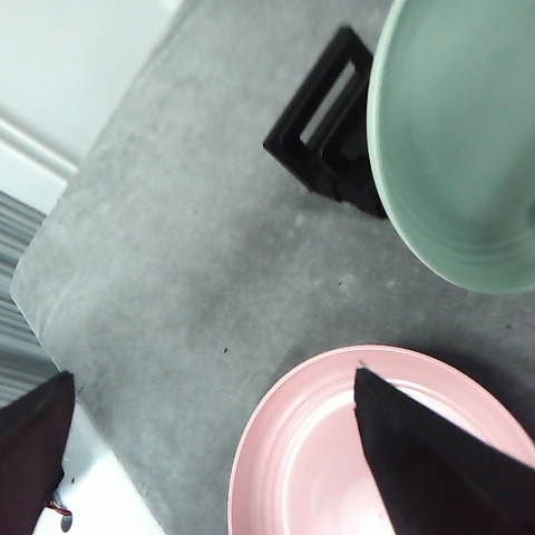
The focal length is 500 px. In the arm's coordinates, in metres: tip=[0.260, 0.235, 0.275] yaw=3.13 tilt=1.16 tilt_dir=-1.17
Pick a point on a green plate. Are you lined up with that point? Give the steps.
Green plate: pixel (473, 146)
Spot straight below the gripper: (516, 522)
Gap right in the image ≈ 0.060 m, after correcting for the viewing angle (in raw pixels, the point is left of the landing spot)
Gap up in the image ≈ 0.159 m
Image right, in the arm's axes = (cos(yaw), sin(yaw)) = (cos(3.13), sin(3.13)) = (-1.000, 0.012)
Image up, in the arm's axes = (-sin(yaw), cos(yaw)) = (-0.012, -1.000)
Move = gap right × image right + gap up × image up = 0.060 × (-1.000, 0.012) + 0.159 × (-0.012, -1.000) = (-0.062, -0.158) m
Target = tip + move = (0.260, 0.235) + (-0.062, -0.158) = (0.198, 0.077) m
Length of the move = √((-0.062)² + (-0.158)²) = 0.170 m
Lined up (within 0.02 m)? 0.170 ≥ 0.02, so no
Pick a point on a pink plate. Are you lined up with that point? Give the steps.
Pink plate: pixel (324, 468)
Spot straight below the gripper: (516, 522)
Gap right in the image ≈ -0.105 m
Gap up in the image ≈ 0.042 m
Image right, in the arm's axes = (cos(yaw), sin(yaw)) = (cos(3.13), sin(3.13)) = (-1.000, 0.012)
Image up, in the arm's axes = (-sin(yaw), cos(yaw)) = (-0.012, -1.000)
Move = gap right × image right + gap up × image up = -0.105 × (-1.000, 0.012) + 0.042 × (-0.012, -1.000) = (0.104, -0.043) m
Target = tip + move = (0.260, 0.235) + (0.104, -0.043) = (0.364, 0.192) m
Length of the move = √(0.104² + (-0.043)²) = 0.113 m
Lined up (within 0.02 m)? 0.113 ≥ 0.02, so no
